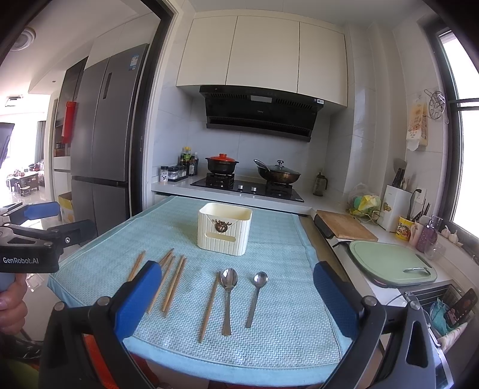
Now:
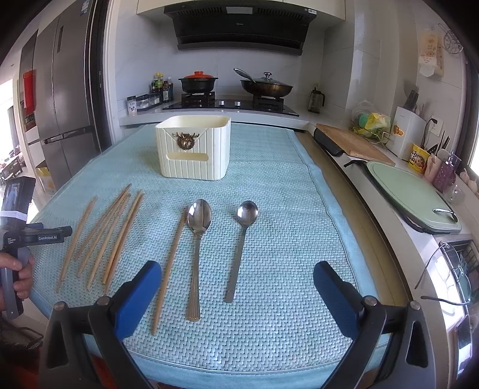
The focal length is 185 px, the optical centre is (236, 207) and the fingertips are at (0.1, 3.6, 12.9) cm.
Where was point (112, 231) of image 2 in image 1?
[165, 279]
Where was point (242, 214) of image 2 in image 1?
[257, 279]
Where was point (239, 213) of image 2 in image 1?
[255, 279]
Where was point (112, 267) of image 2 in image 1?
[169, 302]
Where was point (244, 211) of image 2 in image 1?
[258, 278]
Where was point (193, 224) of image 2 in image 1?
[226, 283]
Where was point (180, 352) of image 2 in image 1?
[217, 353]
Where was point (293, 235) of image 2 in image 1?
[289, 294]
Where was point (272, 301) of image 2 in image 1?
[274, 329]
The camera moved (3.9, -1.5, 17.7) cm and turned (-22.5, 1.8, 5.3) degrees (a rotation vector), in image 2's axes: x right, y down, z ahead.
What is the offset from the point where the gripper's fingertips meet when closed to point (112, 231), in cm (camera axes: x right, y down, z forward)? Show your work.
Same point in image 1: (165, 279)
Lens distortion: too large to triangulate
Estimated depth ≈ 27.4 cm
Right of the camera ≈ -22.3 cm
Down from the camera ≈ 4.3 cm
From the fingertips = (right, down, depth) − fingertips = (-22.3, 4.3, 27.4) − (0.1, 3.6, 12.9) = (-22.4, 0.7, 14.5) cm
Between the fingers? no
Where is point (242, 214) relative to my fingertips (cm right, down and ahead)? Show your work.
Same point in image 1: (257, 279)
Lens distortion: too large to triangulate
Estimated depth ≈ 31.3 cm
Right of the camera = (x − centre x) × depth / focal length = (242 − 236) × 31.3 / 185 = 1.0 cm
Down from the camera = (y − centre y) × depth / focal length = (214 − 207) × 31.3 / 185 = 1.2 cm
From the fingertips = (right, down, depth) − fingertips = (1.0, 1.2, 31.3) − (0.1, 3.6, 12.9) = (0.9, -2.4, 18.4) cm
Between the fingers? no
